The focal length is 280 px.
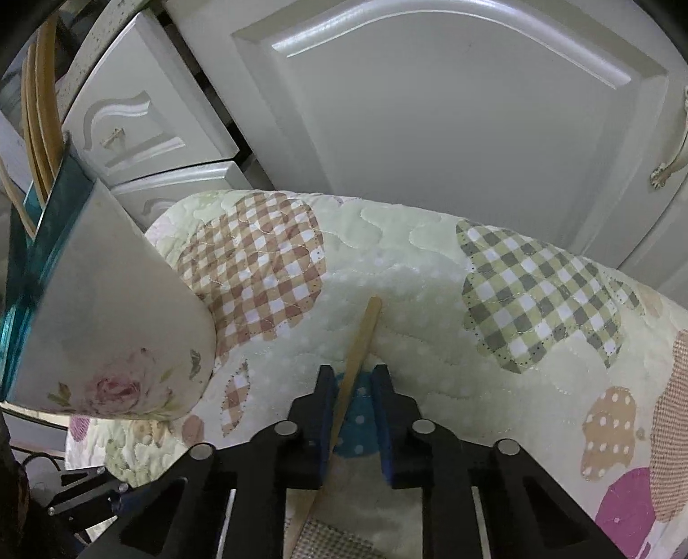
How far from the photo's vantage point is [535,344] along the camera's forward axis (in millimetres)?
107

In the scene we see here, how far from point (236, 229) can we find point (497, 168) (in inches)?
8.38

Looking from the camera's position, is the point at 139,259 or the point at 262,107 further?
the point at 262,107

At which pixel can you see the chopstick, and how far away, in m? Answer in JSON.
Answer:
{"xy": [367, 327], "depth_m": 0.132}

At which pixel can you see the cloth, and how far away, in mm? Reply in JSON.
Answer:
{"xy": [435, 278], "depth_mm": 135}

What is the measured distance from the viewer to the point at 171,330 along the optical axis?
112 mm

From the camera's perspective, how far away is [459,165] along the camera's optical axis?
0.210m

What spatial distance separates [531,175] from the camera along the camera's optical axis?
181 mm

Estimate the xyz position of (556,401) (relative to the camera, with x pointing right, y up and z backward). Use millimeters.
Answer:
(99, -54, -91)

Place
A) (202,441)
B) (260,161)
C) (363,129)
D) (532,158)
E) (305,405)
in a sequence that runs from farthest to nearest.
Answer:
1. (260,161)
2. (363,129)
3. (532,158)
4. (202,441)
5. (305,405)

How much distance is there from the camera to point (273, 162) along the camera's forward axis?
0.968ft

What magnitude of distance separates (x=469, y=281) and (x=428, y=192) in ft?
0.497

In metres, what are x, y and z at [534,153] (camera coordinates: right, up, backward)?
(0.146, 0.102, -0.161)

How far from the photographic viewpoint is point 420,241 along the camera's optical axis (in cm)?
14.8

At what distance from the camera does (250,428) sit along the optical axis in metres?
0.121

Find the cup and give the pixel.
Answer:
(98,323)

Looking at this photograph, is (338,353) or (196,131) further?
(196,131)

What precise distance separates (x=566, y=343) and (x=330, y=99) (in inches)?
9.39

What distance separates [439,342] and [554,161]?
17.7 cm

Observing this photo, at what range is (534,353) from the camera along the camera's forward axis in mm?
105
